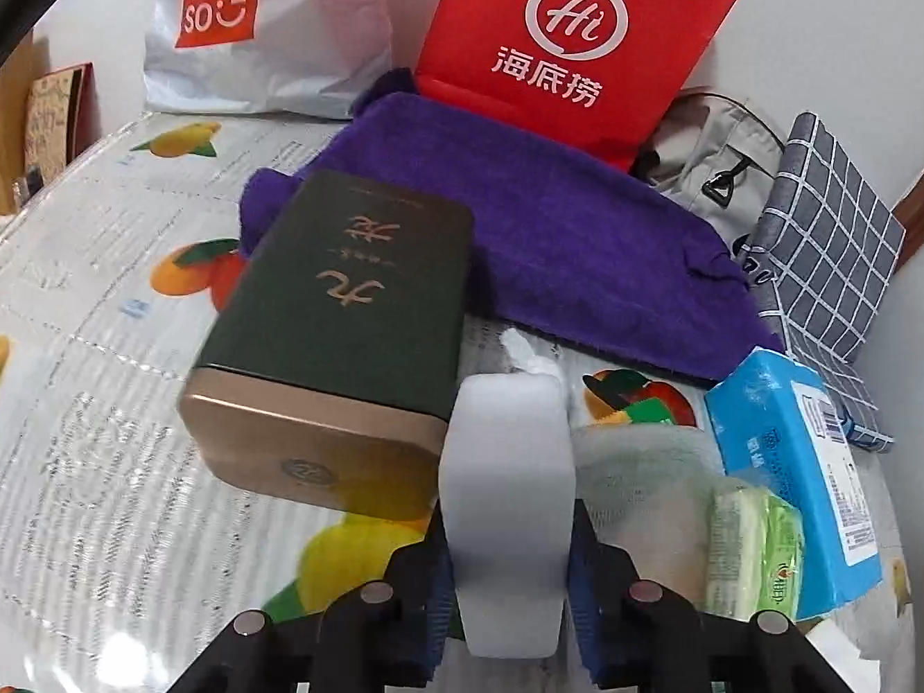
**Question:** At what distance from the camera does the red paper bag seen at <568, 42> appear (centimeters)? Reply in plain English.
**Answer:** The red paper bag seen at <568, 42> appears at a camera distance of 25.9 centimeters.

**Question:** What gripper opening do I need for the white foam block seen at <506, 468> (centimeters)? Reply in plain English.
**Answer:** The white foam block seen at <506, 468> has a width of 2.9 centimeters.

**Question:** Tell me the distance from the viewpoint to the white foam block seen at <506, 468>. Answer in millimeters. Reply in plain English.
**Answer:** The white foam block seen at <506, 468> sits 88 millimeters from the camera.

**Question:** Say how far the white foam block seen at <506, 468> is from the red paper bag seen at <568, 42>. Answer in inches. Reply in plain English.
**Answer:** Taking depth into account, the white foam block seen at <506, 468> and the red paper bag seen at <568, 42> are 14.2 inches apart.

